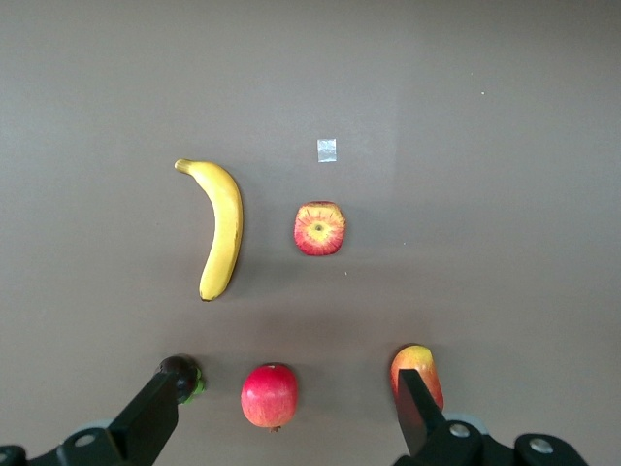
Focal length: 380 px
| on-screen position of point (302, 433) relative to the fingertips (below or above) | below |
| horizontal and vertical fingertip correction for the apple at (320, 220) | 18 millimetres right; 56 millimetres up |
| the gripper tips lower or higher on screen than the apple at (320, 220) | lower |
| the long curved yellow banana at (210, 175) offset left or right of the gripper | 122 millimetres left |
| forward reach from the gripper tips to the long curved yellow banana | 325 millimetres |
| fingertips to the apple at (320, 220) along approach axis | 291 millimetres |
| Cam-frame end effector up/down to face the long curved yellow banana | up |
